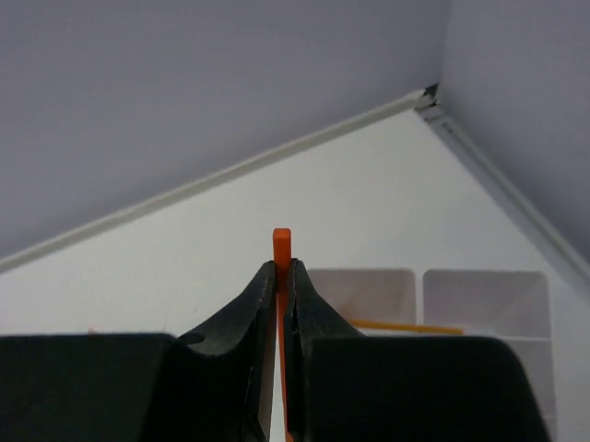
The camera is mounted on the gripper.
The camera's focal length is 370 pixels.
Between point (194, 65) and point (443, 69), which is nearer the lens?
Options: point (443, 69) | point (194, 65)
point (194, 65)
How far is point (445, 60) from where the picture was taken?
Options: 56cm | 159cm | 33cm | 94cm
56cm
Along the optical axis, what's the offset from point (29, 70) to point (2, 291)?
Options: 2cm | 7cm | 15cm | 3cm
15cm
